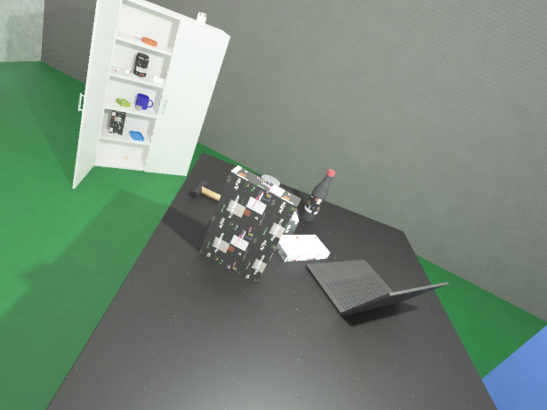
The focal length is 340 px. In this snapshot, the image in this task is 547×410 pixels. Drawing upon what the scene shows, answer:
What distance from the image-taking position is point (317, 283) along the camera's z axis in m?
1.10

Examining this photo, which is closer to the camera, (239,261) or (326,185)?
(239,261)

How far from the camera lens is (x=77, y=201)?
7.549 feet

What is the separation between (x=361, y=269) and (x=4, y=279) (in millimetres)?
1680

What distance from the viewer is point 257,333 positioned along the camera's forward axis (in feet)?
2.77

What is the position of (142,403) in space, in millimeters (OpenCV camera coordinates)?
(-235, 358, 614)

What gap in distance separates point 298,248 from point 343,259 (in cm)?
22.2

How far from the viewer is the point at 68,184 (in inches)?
94.57

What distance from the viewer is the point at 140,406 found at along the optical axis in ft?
1.99

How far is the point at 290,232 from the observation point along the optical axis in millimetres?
1263

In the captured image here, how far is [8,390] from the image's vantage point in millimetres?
1298

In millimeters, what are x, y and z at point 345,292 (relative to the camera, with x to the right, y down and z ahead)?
(234, 283, 1105)

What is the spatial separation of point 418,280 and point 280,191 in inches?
32.49

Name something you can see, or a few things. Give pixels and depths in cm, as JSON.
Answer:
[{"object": "bottle", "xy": [317, 197], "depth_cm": 137.1}, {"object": "laptop", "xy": [358, 286], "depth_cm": 115.7}, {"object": "box", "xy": [248, 223], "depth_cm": 91.7}]

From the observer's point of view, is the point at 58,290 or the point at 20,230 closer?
the point at 58,290

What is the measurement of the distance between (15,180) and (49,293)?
992mm

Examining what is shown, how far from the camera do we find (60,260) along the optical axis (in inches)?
73.57
